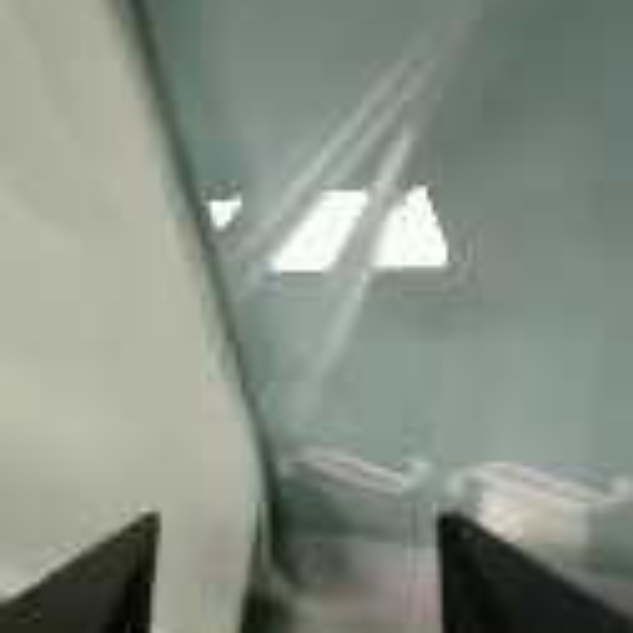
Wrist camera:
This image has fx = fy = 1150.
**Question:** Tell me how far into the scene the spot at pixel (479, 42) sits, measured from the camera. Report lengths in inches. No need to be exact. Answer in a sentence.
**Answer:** The spot at pixel (479, 42) is at a depth of 6 in.

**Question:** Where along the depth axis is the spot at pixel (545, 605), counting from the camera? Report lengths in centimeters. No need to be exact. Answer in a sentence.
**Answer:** The estimated depth of the spot at pixel (545, 605) from the camera is 15 cm.

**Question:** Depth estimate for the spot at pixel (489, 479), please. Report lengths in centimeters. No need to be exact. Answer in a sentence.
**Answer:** The spot at pixel (489, 479) is at a depth of 21 cm.

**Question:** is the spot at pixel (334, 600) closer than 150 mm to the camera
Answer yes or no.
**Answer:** no

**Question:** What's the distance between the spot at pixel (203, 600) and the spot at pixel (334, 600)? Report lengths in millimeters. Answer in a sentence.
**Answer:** The spot at pixel (203, 600) and the spot at pixel (334, 600) sit about 47 mm from each other.

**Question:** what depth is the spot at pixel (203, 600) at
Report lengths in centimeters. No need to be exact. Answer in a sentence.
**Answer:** From the lens, the spot at pixel (203, 600) is about 30 cm away.

